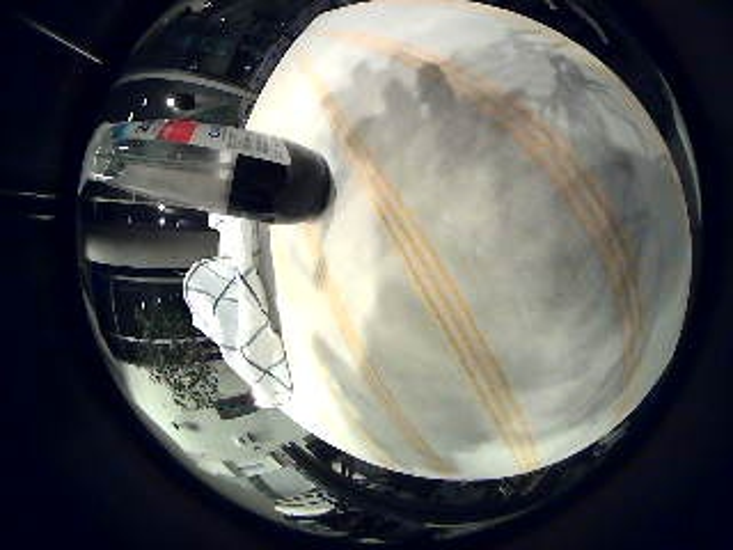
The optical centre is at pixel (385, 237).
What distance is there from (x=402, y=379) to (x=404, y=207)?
3.55 inches

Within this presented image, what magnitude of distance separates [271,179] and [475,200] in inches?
3.66

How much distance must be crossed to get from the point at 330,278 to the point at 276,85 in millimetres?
500

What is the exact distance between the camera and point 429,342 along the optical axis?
67mm

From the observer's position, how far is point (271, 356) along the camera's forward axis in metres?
0.14

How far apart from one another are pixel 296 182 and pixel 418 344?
10.3 centimetres

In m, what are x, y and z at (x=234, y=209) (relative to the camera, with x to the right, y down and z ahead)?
(-0.076, -0.007, 0.066)

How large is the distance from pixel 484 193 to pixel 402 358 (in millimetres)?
85

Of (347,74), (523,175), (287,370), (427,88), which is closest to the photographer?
(523,175)

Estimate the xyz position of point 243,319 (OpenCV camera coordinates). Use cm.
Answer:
(-14.9, 9.7, 12.7)

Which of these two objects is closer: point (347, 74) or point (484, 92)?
point (484, 92)

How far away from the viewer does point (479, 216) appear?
0.06 metres

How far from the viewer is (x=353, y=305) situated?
9.3 cm

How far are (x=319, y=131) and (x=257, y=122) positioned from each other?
398 mm

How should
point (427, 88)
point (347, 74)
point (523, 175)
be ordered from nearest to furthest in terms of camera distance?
point (523, 175) → point (427, 88) → point (347, 74)

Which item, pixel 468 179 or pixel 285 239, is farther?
pixel 285 239

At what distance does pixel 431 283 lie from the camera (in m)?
0.07

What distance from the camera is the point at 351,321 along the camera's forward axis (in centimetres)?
9.3

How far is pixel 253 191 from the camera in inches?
2.68

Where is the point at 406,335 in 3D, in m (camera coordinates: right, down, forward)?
(0.008, 0.053, 0.073)

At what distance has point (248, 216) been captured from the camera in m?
0.08

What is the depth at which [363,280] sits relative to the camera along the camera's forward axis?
0.296 feet

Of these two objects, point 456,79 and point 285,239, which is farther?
point 285,239
